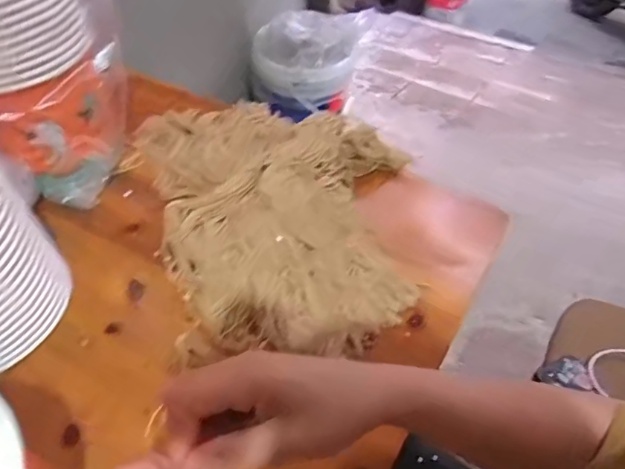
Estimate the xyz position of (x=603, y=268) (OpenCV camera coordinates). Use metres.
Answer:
(0.769, 0.090, 1.234)

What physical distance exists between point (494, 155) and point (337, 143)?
139.7cm

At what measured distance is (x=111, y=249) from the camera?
48.6 cm

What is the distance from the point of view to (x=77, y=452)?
1.171 ft

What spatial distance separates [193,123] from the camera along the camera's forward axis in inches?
23.63

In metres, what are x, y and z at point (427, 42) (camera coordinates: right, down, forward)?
(0.611, -1.020, 2.549)

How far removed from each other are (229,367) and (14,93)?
0.389 metres

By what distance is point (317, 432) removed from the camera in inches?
9.81

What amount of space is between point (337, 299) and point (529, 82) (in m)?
2.173

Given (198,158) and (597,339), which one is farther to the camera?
(597,339)

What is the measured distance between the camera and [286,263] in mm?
439

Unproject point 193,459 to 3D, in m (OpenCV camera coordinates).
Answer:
(-0.059, 0.112, 0.233)

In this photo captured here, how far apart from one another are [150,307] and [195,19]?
1.590 meters

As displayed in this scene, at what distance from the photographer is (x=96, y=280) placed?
18.00 inches

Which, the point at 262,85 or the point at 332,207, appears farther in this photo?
the point at 262,85

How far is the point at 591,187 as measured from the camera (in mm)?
1586

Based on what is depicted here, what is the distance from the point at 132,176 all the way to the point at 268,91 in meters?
0.939

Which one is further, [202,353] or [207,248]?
[207,248]

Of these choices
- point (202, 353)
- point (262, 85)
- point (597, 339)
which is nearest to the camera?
point (202, 353)

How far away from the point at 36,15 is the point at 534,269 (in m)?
1.174

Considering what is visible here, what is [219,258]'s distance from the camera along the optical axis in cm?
45.0

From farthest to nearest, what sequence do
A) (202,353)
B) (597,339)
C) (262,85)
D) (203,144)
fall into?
1. (262,85)
2. (597,339)
3. (203,144)
4. (202,353)

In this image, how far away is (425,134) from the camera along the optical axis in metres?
1.713
